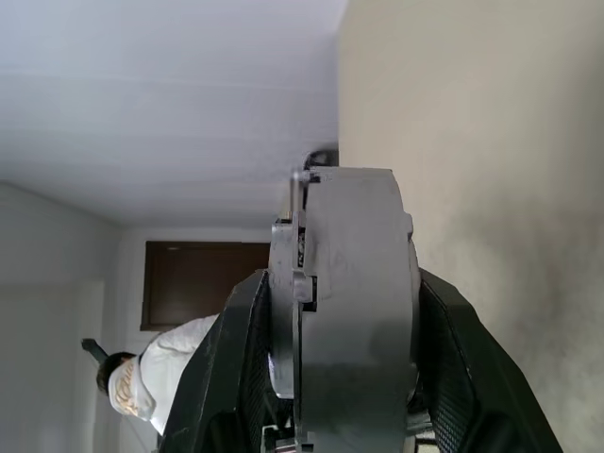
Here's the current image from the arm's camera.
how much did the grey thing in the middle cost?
i can't tell what it cost from a photo.

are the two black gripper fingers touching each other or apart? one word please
apart

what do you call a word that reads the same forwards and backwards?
it's called a palindrome, like "level".

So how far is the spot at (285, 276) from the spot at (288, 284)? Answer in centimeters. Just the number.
0.2

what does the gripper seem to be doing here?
it seems to be handling a grey, boxy object between its black fingers.

